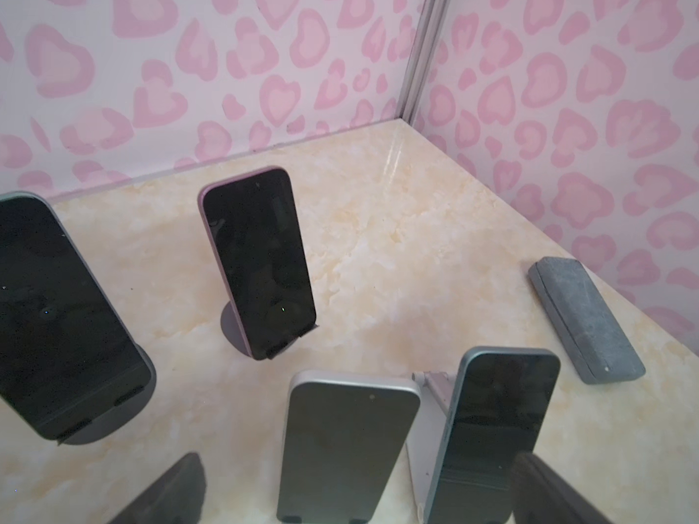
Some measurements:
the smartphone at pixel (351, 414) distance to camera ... 0.180 m.
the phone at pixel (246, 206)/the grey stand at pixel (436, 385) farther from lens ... The grey stand.
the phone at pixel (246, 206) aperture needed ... 0.069 m.
